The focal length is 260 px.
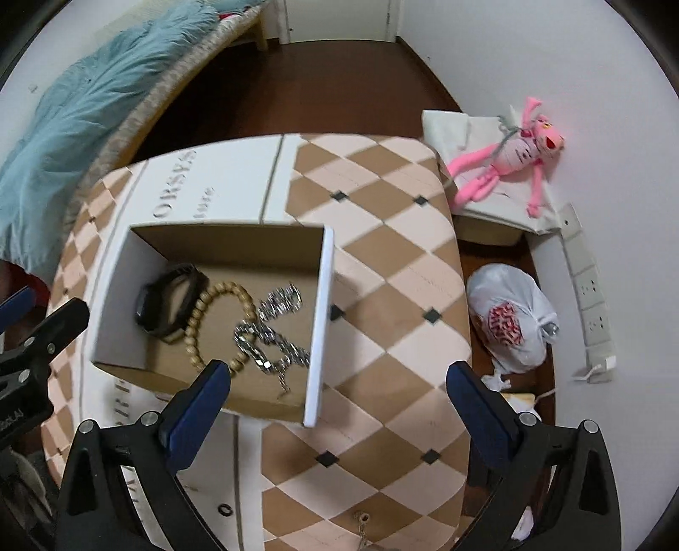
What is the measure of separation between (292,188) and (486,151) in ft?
2.023

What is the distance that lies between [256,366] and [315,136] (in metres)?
0.270

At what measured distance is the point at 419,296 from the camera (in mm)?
215

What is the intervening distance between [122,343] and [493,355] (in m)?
0.720

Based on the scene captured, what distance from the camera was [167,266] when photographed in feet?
0.724

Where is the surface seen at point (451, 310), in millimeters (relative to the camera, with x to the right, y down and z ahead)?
(98, 19, 211)

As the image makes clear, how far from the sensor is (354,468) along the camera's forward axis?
0.555 ft

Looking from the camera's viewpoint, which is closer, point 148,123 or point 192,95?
point 148,123

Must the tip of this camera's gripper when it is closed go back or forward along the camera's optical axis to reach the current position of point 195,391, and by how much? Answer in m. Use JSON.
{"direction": "back", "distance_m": 0.052}

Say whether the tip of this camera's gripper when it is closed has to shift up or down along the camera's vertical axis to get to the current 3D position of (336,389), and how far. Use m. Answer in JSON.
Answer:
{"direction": "down", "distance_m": 0.041}

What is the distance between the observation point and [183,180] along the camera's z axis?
26.7cm

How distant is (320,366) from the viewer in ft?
0.427

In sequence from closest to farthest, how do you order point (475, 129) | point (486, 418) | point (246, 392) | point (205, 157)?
1. point (486, 418)
2. point (246, 392)
3. point (205, 157)
4. point (475, 129)

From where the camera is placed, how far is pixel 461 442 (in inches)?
6.76

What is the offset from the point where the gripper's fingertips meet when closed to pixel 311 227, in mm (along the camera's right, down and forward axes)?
(-18, -75, 32)

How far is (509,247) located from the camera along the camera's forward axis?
68.9 cm

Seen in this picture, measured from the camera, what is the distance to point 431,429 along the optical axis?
177 mm

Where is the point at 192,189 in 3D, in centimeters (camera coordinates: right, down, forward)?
(-17.2, -11.8, 26.2)

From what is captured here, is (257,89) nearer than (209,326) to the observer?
No

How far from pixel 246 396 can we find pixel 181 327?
81mm

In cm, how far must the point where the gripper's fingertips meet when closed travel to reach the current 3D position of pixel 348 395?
7.6

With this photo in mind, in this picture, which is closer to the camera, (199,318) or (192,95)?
(199,318)

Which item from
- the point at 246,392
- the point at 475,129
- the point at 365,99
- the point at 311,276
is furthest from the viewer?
the point at 365,99

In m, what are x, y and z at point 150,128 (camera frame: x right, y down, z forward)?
(-0.540, -0.461, 0.500)

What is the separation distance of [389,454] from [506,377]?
0.588 meters

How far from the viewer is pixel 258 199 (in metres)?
0.252

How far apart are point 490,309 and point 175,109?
1813 millimetres
